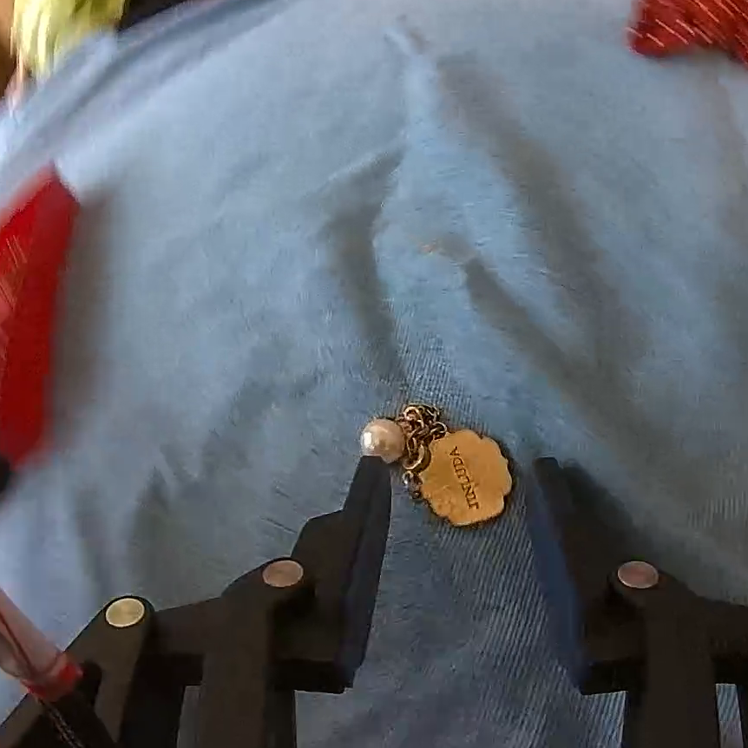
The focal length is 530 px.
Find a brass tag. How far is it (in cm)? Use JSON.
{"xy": [466, 481], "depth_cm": 13.1}
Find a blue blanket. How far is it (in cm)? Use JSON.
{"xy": [692, 278], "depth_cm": 14.5}
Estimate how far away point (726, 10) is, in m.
0.167
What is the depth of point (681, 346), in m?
0.135
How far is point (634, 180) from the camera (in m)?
0.172
